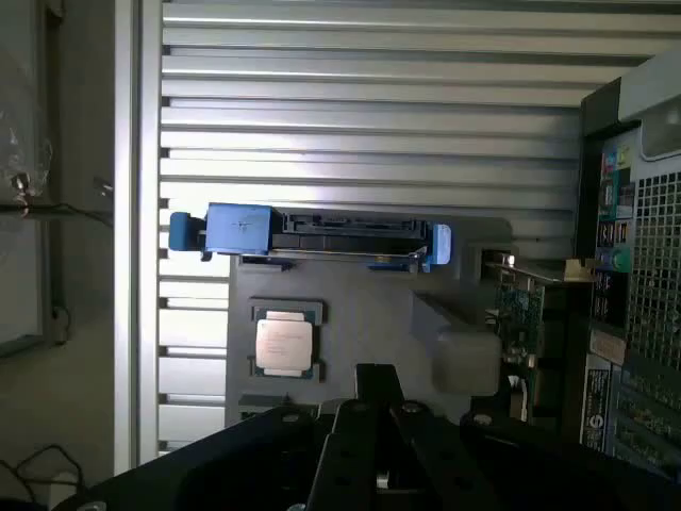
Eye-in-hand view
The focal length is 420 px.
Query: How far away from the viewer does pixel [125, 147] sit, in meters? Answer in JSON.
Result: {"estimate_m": 0.329}
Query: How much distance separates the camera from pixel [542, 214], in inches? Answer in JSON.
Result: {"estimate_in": 12.8}
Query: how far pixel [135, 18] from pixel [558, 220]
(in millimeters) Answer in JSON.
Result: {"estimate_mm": 367}
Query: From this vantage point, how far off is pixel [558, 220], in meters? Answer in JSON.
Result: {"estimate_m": 0.326}
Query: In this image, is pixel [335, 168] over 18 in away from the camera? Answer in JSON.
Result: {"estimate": false}
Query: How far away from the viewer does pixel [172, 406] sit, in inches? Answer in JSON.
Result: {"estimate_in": 13.4}
